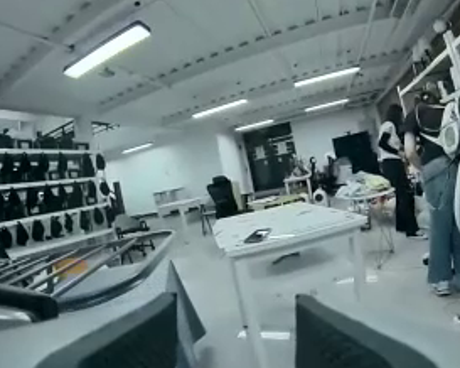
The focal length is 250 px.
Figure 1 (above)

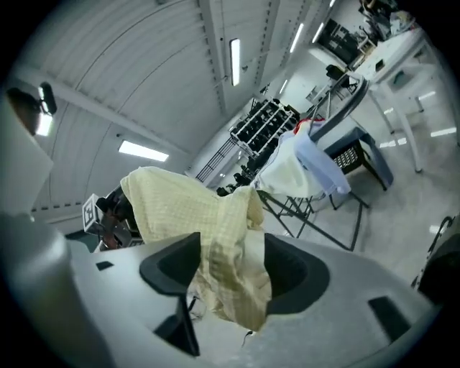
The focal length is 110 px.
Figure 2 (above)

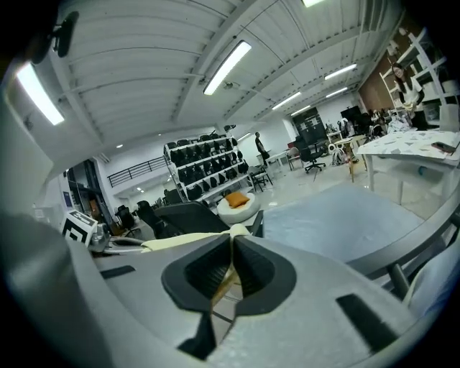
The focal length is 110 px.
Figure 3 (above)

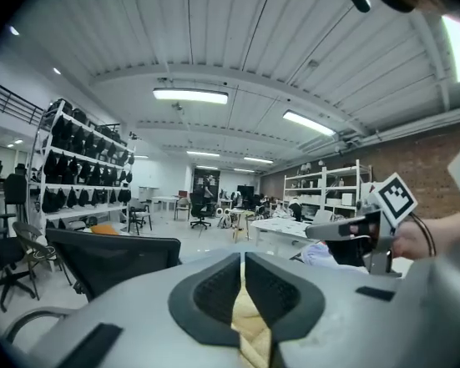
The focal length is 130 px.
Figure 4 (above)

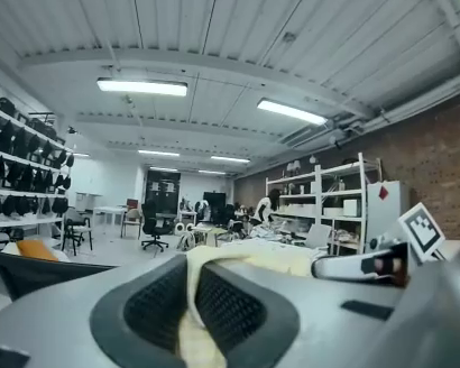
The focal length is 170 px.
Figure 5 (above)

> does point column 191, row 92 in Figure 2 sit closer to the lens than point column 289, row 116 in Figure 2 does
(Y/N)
Y.
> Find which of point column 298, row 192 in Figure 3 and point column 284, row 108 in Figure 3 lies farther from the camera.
Point column 284, row 108 in Figure 3.
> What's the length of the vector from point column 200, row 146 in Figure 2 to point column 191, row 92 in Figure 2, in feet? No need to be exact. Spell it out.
Six feet.
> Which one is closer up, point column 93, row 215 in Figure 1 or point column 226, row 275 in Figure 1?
Point column 226, row 275 in Figure 1.
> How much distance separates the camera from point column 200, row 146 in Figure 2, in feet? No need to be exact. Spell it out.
Twelve feet.
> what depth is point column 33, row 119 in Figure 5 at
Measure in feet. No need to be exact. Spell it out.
Four feet.
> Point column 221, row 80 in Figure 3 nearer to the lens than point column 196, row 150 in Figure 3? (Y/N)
Y.
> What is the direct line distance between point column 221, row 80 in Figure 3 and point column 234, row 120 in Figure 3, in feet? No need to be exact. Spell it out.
Eight feet.
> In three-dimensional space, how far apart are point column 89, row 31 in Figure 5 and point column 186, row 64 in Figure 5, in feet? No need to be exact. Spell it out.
Four feet.
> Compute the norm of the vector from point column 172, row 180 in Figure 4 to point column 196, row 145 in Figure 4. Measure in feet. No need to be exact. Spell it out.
Five feet.
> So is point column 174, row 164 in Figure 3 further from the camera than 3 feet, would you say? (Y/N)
Y.
